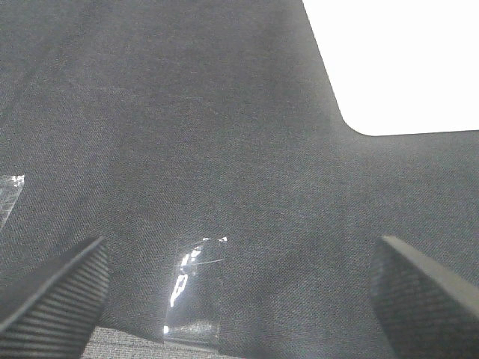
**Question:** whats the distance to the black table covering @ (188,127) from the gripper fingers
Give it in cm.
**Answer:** 31.5 centimeters

